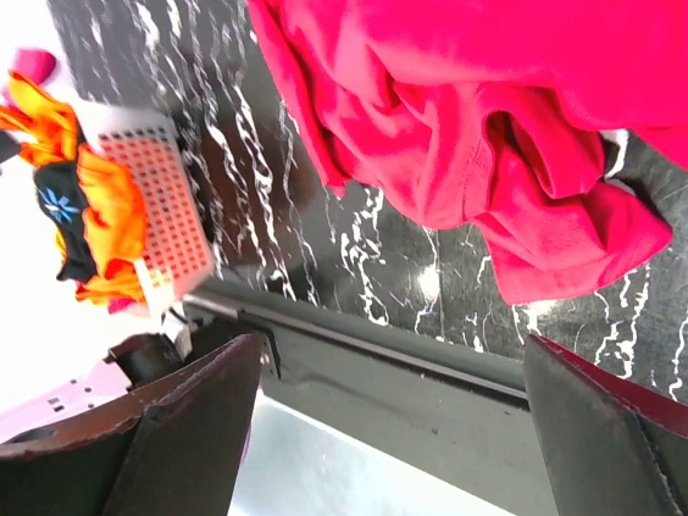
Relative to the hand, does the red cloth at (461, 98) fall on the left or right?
right

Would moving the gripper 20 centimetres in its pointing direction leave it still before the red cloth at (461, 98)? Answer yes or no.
no

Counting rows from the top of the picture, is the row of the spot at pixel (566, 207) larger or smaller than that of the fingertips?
smaller

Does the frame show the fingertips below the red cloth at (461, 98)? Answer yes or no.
yes

